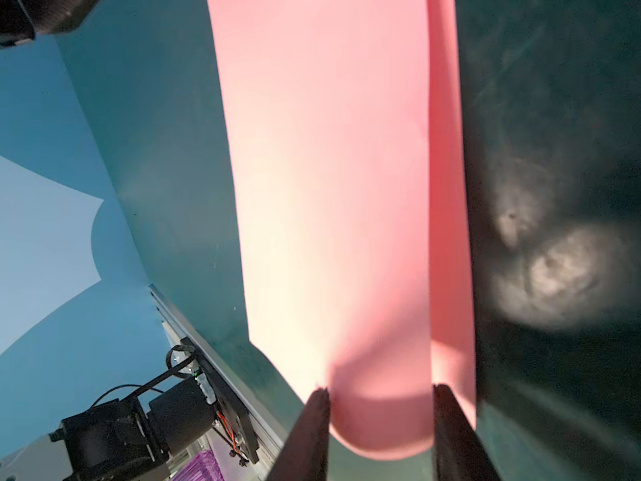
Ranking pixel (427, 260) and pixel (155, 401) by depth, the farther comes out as pixel (155, 401).
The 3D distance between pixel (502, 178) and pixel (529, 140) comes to 0.9 cm.
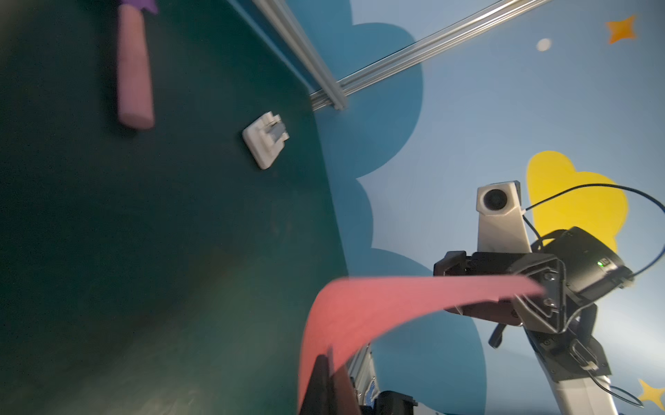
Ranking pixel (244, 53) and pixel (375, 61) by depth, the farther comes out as pixel (375, 61).
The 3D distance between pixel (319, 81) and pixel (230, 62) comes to 25.1 cm.
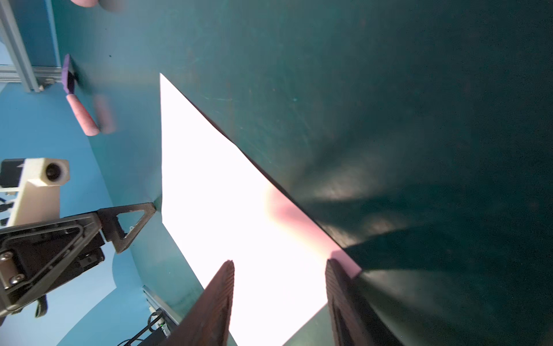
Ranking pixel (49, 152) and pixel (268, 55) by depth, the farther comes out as pixel (49, 152).
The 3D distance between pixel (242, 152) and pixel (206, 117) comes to 3.9 cm.
